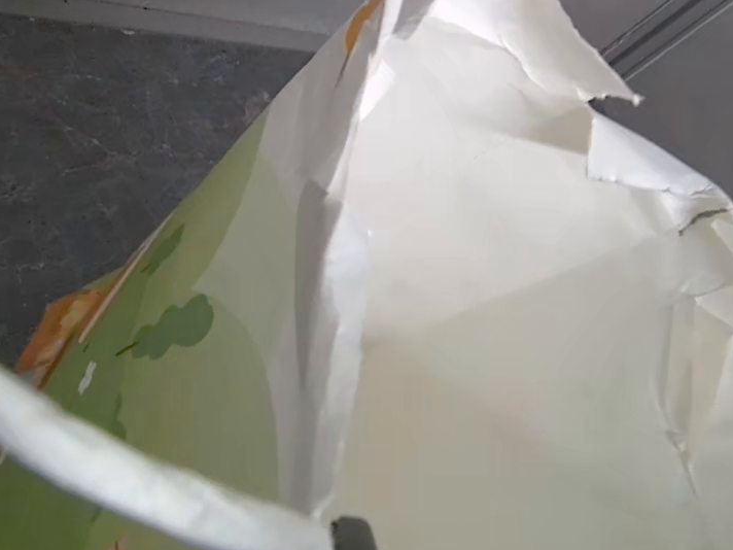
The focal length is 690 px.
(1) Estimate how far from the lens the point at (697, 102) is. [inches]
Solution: 31.5 in
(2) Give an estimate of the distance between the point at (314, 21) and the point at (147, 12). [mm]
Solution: 155 mm
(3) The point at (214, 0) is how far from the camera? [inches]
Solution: 20.1 in
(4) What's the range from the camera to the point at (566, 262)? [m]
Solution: 0.215 m
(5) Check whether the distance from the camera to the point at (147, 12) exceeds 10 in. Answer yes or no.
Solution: yes
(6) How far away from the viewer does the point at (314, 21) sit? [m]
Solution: 0.575 m
